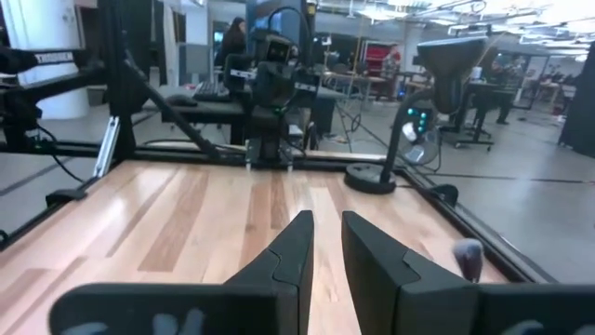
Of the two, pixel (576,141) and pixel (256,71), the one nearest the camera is pixel (256,71).
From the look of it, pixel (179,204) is 56.6 centimetres from the camera.
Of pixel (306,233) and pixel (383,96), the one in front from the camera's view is pixel (306,233).
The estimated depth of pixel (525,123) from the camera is 486.5 centimetres.
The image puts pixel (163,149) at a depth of 78.8 centimetres.
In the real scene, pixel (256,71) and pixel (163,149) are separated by 38.1 centimetres, point to point.
